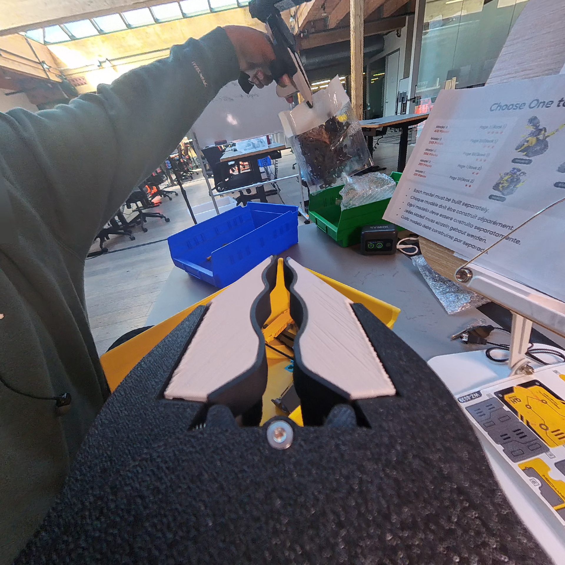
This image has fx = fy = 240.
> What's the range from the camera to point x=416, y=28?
453 centimeters.
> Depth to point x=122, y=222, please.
380 centimeters.
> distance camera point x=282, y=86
47 centimeters.
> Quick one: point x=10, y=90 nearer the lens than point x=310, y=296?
No.
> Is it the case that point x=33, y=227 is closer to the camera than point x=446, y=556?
No.
